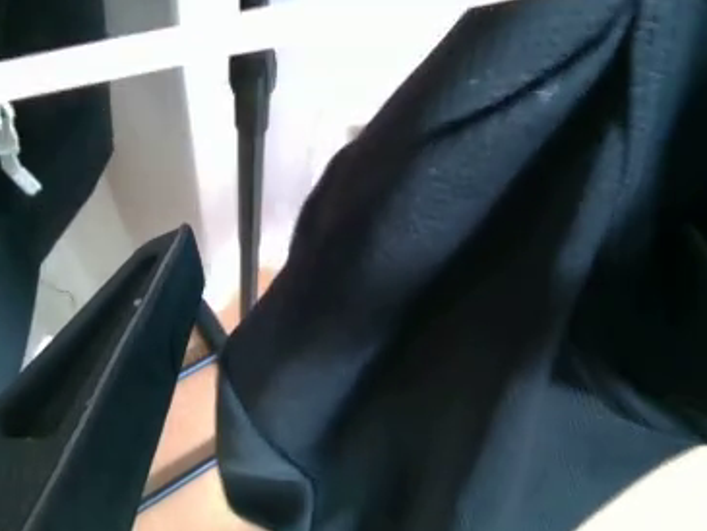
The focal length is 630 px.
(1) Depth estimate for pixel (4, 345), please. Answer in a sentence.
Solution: Pixel (4, 345) has a depth from the camera of 0.432 metres.
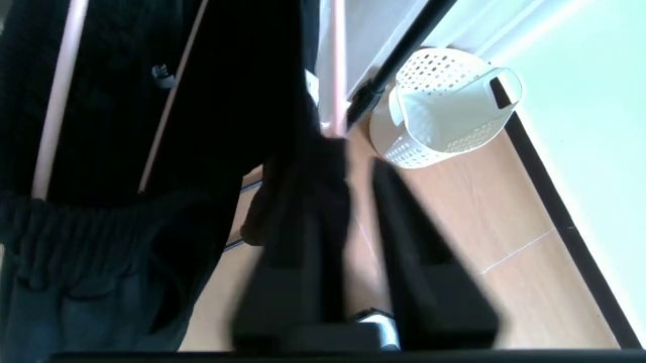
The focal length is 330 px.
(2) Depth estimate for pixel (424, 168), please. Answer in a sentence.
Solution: Pixel (424, 168) has a depth from the camera of 1.385 metres.
